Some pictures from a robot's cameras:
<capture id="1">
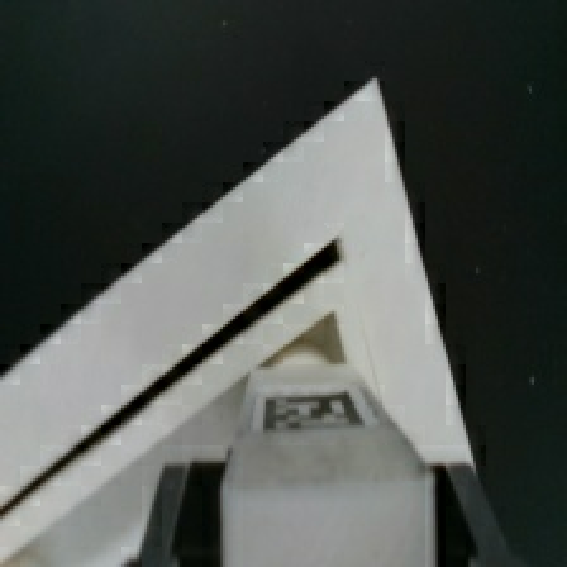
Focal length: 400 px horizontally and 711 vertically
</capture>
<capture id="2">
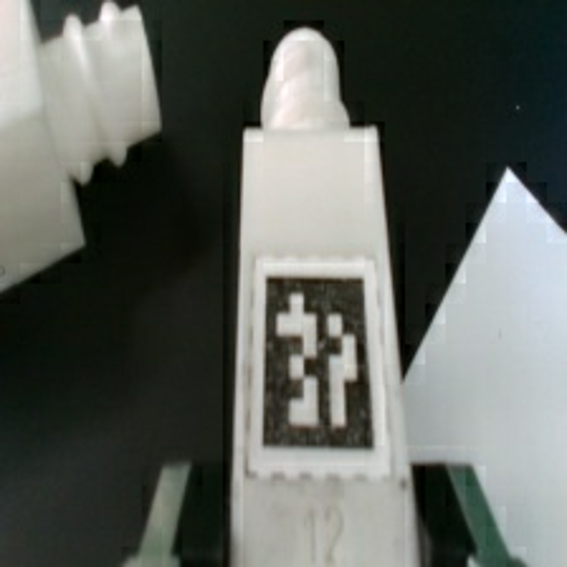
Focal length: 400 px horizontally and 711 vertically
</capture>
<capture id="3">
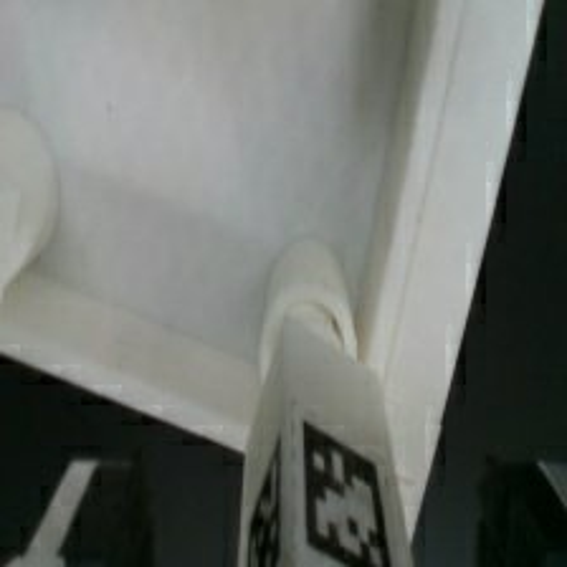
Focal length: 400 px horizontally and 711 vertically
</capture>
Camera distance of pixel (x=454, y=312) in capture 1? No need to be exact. 15 cm
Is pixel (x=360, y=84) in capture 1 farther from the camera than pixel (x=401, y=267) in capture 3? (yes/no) yes
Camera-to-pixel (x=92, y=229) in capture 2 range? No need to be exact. 12 cm
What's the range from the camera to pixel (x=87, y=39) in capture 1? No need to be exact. 15 cm
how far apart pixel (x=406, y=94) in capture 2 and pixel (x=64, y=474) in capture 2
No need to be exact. 13 cm
